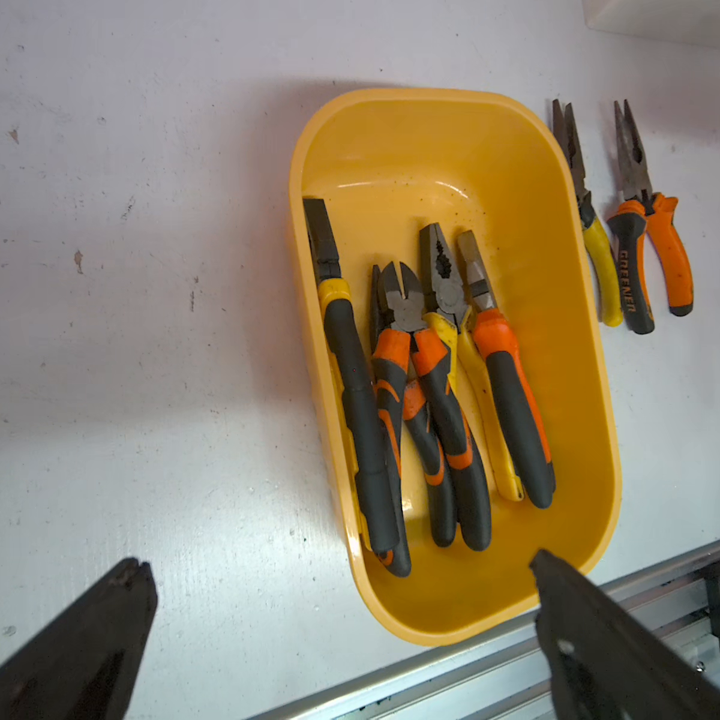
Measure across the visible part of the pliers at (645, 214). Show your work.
Real span ≈ 5.4 cm
Edges: (608, 221), (673, 210)
Apparent span = √((673 - 608)² + (221 - 210)²) = 66 px
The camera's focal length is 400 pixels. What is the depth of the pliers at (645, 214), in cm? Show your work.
Distance = focal length · real span / apparent span = 400 · 5.4 / 66 = 32.7 cm
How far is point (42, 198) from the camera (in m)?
0.20
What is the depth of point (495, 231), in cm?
27.0
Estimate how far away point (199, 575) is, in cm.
21.2
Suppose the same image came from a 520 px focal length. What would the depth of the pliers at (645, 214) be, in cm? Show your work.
Distance = focal length · real span / apparent span = 520 · 5.4 / 66 = 42.5 cm
